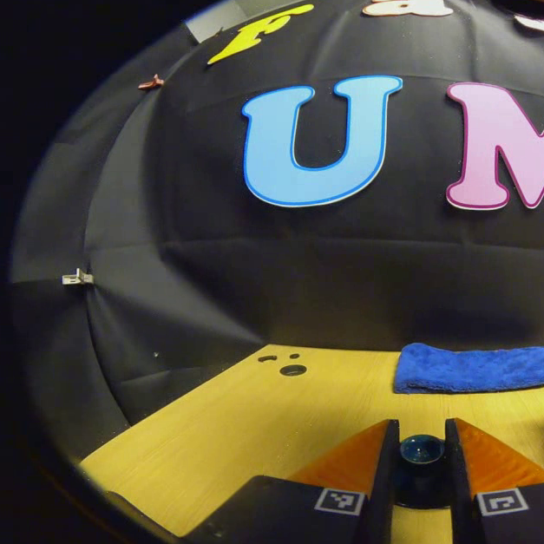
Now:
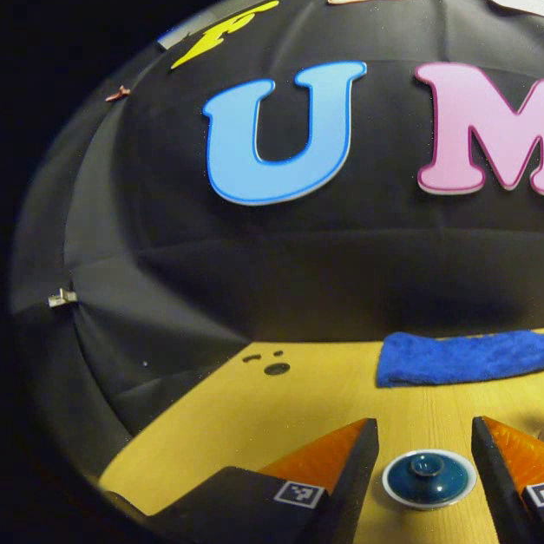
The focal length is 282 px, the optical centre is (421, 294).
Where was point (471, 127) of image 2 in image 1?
[498, 147]
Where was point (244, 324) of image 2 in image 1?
[262, 326]
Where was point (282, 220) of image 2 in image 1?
[313, 225]
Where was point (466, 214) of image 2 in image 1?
[490, 231]
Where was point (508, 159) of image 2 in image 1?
[531, 179]
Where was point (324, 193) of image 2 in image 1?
[357, 201]
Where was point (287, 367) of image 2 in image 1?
[304, 369]
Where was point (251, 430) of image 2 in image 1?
[263, 426]
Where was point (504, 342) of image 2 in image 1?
[519, 356]
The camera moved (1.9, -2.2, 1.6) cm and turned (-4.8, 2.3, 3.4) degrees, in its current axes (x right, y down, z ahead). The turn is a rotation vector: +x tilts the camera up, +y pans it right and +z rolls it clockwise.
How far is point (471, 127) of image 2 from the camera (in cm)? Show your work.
Same point in image 1: (498, 147)
Lens distortion: too large to triangulate
Estimated depth ≈ 39.5 cm
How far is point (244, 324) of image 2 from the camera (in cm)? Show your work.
Same point in image 1: (262, 326)
Lens distortion: too large to triangulate
Estimated depth ≈ 56.7 cm
